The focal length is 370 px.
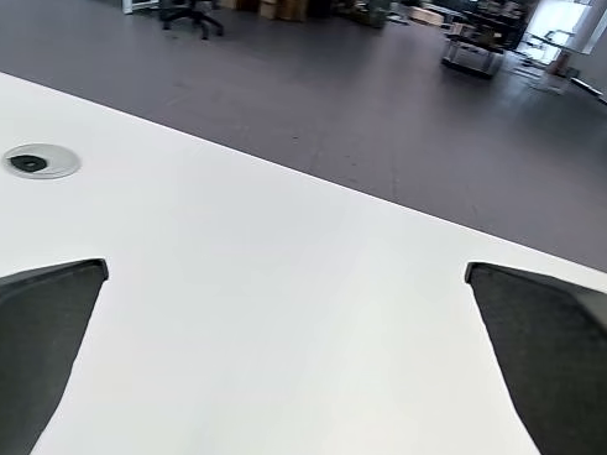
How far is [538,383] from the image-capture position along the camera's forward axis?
73mm

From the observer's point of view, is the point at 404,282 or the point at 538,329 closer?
the point at 538,329

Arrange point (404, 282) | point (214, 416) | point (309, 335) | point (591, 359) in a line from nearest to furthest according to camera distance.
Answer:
point (591, 359) < point (214, 416) < point (309, 335) < point (404, 282)

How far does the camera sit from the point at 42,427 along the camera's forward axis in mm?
70

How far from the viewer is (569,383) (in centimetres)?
6.5

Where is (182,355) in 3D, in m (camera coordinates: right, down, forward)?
(-0.072, 0.076, 0.216)

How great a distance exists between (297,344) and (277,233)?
0.118 meters

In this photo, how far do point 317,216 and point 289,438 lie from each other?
219 mm

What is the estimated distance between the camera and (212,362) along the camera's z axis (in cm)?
21.7

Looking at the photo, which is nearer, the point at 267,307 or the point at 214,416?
the point at 214,416

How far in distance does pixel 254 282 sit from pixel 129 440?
0.433 feet

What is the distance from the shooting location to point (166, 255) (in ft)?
0.911

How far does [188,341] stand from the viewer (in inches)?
8.81

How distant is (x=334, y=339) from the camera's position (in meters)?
0.258

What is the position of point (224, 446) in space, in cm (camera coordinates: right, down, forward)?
(-4.0, 11.0, 18.2)

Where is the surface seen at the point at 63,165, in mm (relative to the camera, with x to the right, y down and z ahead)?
(-213, -55, 329)

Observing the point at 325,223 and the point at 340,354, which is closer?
the point at 340,354

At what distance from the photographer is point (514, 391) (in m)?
0.080

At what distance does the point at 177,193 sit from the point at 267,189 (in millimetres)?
92

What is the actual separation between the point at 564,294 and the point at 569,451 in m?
0.027

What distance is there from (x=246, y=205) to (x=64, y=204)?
149 millimetres

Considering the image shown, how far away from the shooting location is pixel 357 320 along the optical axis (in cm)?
27.8

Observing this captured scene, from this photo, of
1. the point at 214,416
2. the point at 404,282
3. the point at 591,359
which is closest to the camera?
the point at 591,359
